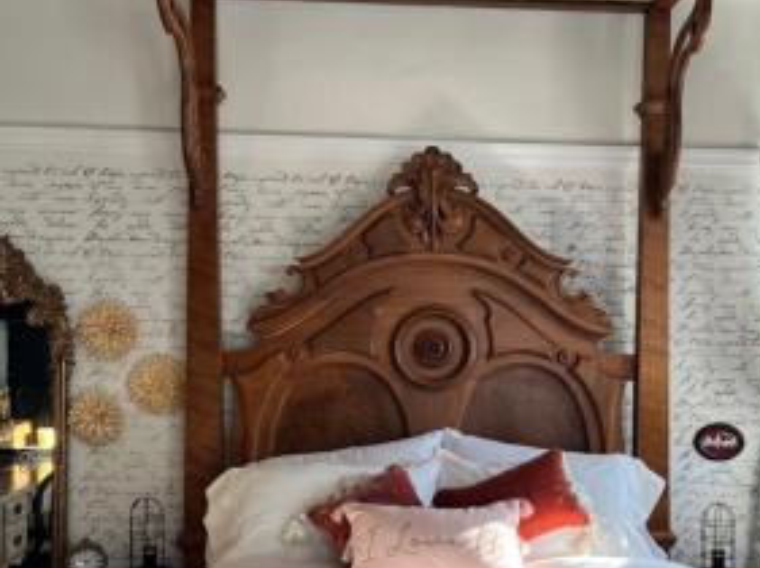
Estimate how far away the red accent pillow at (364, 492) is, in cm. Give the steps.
Endpoints: (318, 530), (408, 472)
True size ≈ 30.5 cm
Apparent size = √((408 − 318)² + (530 − 472)²) = 107 px
Focal length ≈ 1090 px
Distance = focal length × true size ÷ apparent size = 1090 × 30.5 ÷ 107 = 310.7 cm
